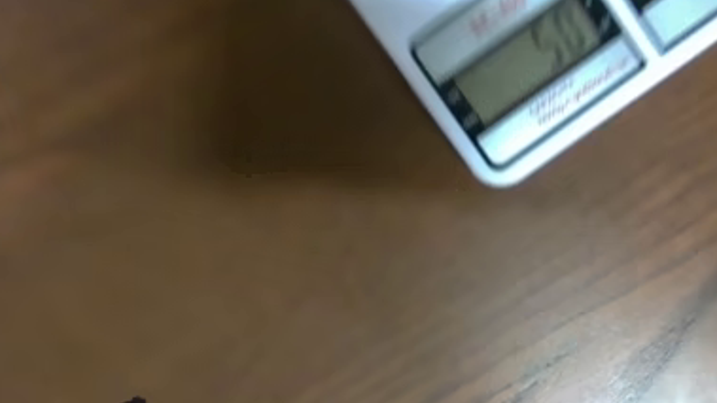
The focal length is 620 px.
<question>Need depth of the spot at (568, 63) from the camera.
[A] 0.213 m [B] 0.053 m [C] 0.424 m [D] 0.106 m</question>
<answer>[A]</answer>
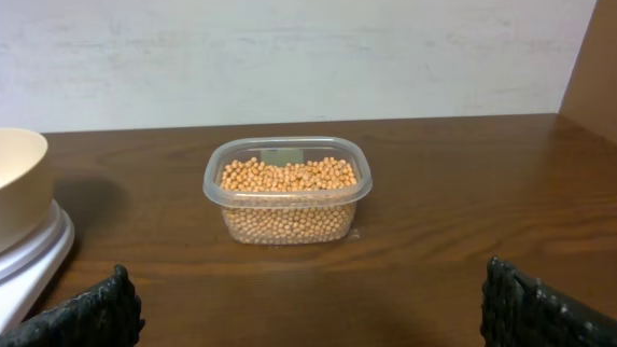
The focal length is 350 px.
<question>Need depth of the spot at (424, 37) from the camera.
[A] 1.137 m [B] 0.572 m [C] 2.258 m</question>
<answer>[B]</answer>
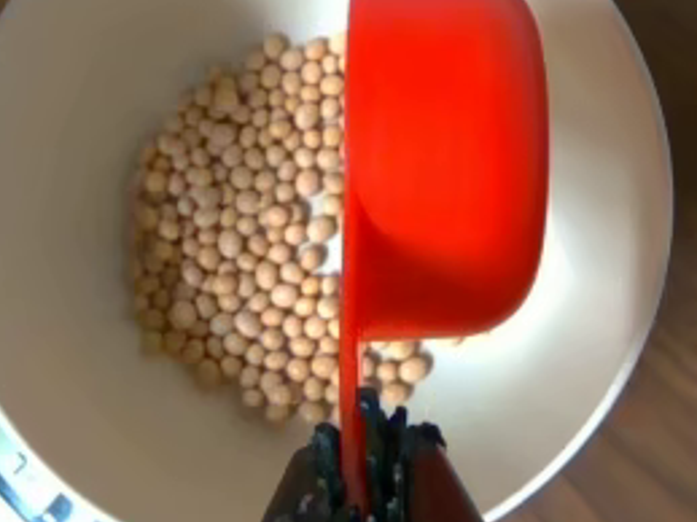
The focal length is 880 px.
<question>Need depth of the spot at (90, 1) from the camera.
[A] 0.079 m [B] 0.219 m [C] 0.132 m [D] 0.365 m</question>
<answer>[B]</answer>
